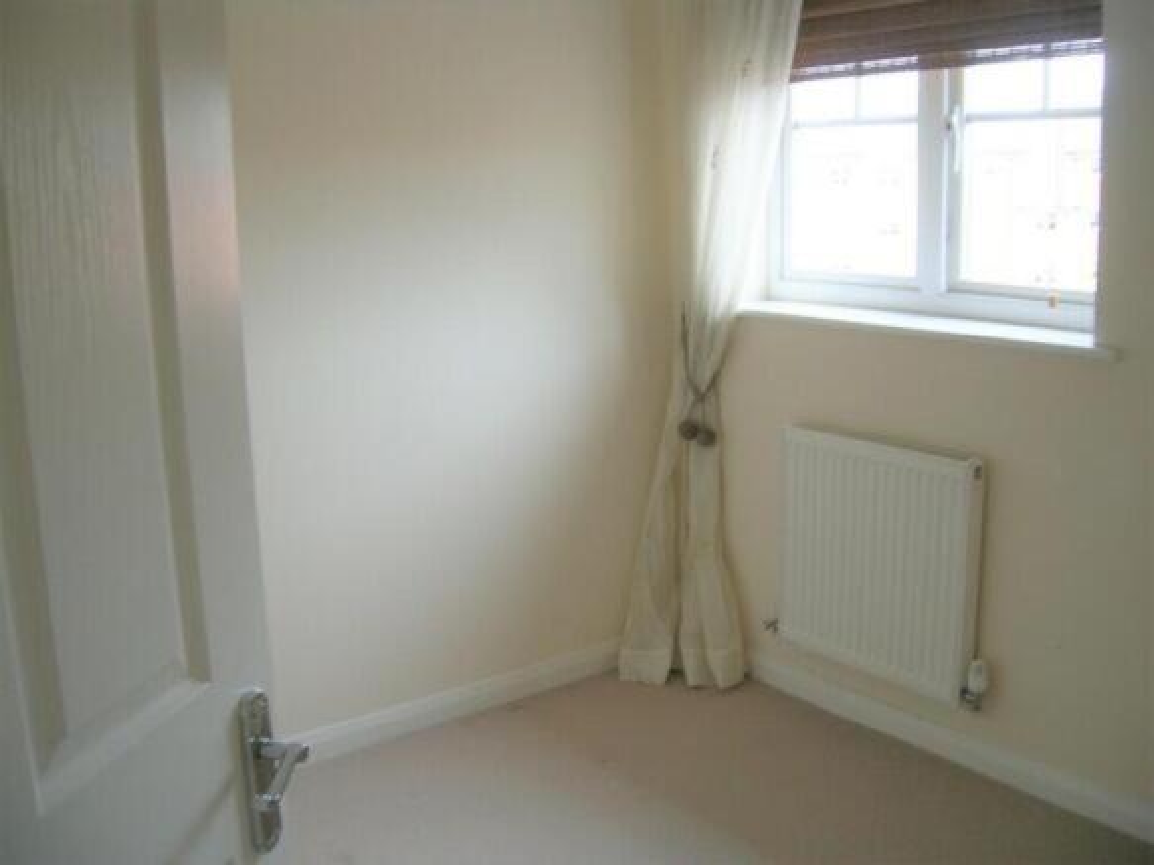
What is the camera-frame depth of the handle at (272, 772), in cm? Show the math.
Edge pixels: (253, 689), (268, 853)
Actual size across the line of sight ≈ 14.0 cm
Size in pixels = √((268 − 253)² + (853 − 689)²) = 165 px
Focal length ≈ 1160 px
Distance = focal length × actual size ÷ size in pixels = 1160 × 14.0 ÷ 165 = 98.4 cm
